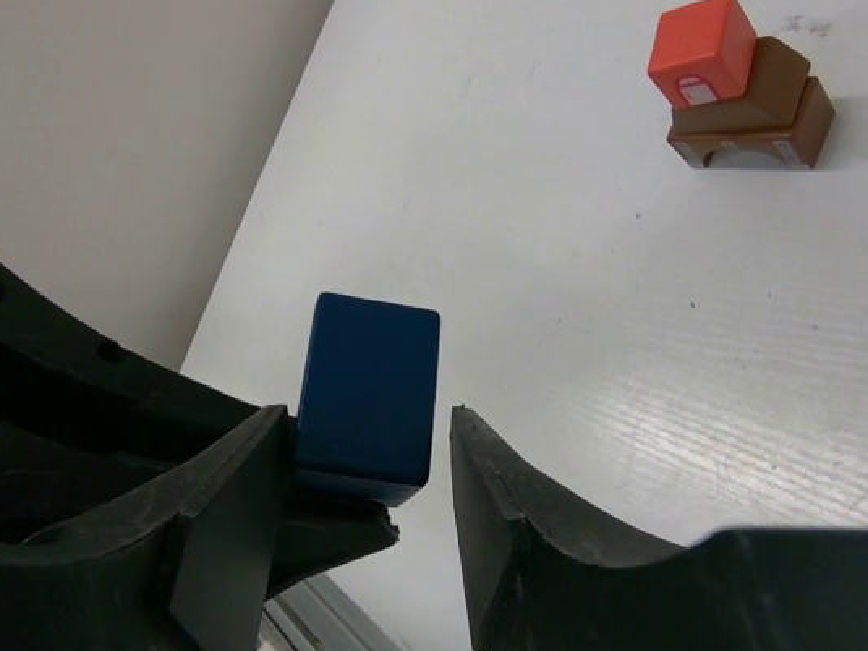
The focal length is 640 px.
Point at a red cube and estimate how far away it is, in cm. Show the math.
Location: (703, 54)
Edges: (649, 70), (755, 37)
Apparent size = sqrt((755 - 649)^2 + (70 - 37)^2) = 111 px
Physical size ≈ 4.3 cm
Depth = focal length * physical size / apparent size = 640 * 4.3 / 111 = 24.8 cm
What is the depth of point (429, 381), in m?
0.144
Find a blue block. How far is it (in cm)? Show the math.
Location: (371, 363)
Edges: (354, 495), (385, 304)
Apparent size = sqrt((385 - 354)^2 + (495 - 304)^2) = 193 px
Physical size ≈ 4.5 cm
Depth = focal length * physical size / apparent size = 640 * 4.5 / 193 = 14.9 cm
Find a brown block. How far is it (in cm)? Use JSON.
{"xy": [768, 104], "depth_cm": 26.2}
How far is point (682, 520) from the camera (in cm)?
27.8
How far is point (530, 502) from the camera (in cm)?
9.0
